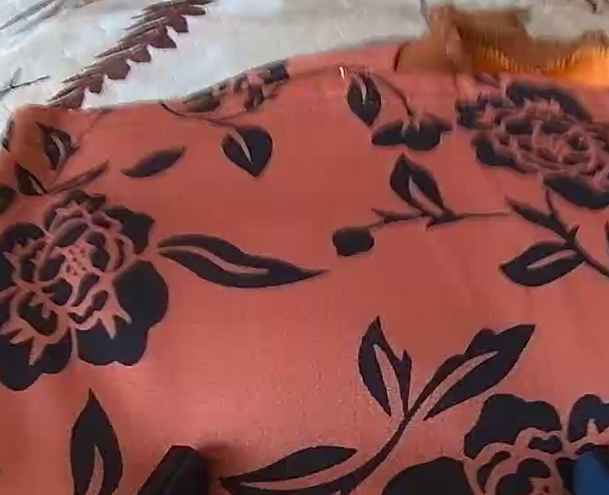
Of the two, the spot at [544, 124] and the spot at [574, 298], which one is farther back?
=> The spot at [544, 124].
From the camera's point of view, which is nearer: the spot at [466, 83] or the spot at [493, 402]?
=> The spot at [493, 402].
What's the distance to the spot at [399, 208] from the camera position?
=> ~141 mm.
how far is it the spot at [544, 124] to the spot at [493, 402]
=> ~115 mm.
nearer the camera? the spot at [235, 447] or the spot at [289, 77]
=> The spot at [235, 447].
